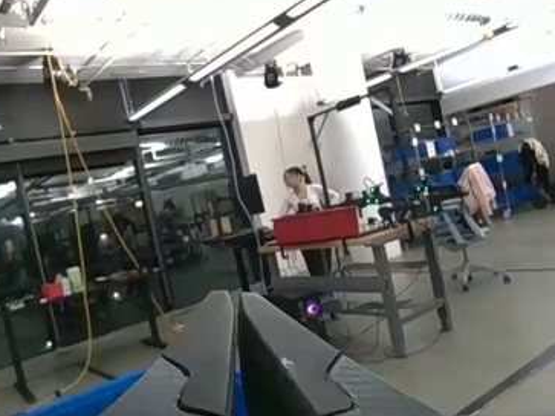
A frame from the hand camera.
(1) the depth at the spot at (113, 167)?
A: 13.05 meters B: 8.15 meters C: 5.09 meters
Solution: C
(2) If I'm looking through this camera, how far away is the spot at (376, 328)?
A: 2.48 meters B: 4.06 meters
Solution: B
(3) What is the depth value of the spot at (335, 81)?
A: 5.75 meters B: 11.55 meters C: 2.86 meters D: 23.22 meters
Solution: A
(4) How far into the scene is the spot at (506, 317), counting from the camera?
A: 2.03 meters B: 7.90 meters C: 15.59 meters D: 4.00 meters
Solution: D
